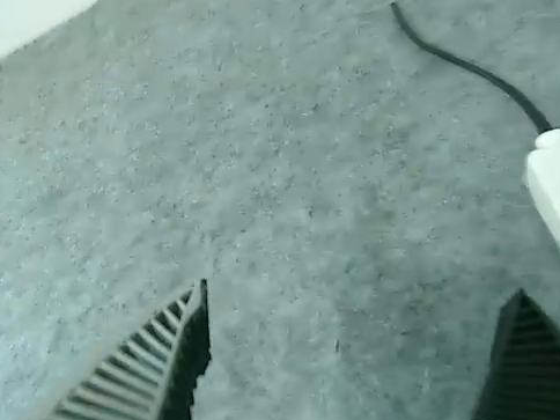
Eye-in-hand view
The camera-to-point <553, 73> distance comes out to 9.5 in.
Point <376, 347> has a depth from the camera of 8.4 in.
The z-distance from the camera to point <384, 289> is 8.8 in.
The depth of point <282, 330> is 9.2 in.
